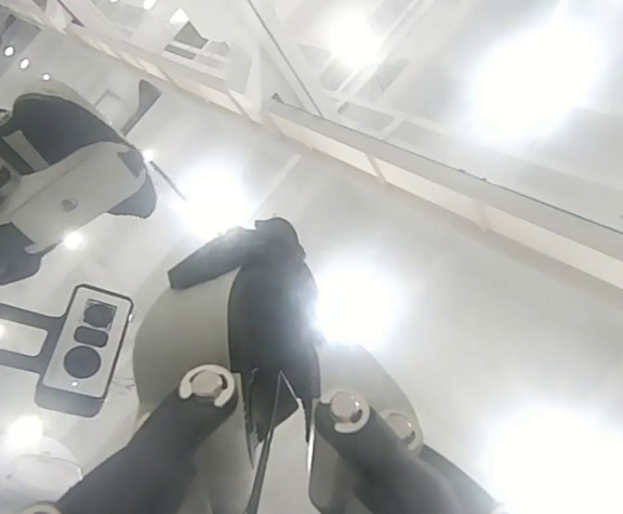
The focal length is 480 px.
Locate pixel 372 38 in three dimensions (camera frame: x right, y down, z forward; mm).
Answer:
(657, -2418, 5641)

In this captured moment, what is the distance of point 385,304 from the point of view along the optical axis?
4586 mm

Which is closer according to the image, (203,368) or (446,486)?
(446,486)

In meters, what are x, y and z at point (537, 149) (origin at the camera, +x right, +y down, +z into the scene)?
(1.789, -0.831, 4.048)

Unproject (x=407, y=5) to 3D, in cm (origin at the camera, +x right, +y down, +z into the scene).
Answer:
(99.4, -264.5, 541.2)

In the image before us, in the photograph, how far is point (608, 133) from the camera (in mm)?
3773

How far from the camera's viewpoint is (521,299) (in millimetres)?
3998

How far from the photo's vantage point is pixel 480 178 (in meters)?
4.252

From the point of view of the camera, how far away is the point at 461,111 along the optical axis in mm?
4556

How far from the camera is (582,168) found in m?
3.810

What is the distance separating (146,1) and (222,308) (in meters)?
7.458

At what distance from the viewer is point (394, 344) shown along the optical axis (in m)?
4.402

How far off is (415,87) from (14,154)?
5.161m

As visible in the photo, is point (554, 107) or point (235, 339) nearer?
point (235, 339)

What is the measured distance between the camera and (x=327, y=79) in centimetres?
594.1

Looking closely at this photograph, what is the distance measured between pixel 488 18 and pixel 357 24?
168.4 centimetres

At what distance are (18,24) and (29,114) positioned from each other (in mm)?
8136

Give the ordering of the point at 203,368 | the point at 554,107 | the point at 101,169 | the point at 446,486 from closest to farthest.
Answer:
1. the point at 446,486
2. the point at 203,368
3. the point at 101,169
4. the point at 554,107

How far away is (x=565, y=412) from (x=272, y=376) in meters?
4.081

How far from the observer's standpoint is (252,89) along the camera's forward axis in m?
5.899

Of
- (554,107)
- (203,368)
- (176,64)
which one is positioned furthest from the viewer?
(176,64)

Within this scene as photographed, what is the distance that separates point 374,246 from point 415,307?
812mm

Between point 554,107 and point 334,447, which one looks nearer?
point 334,447
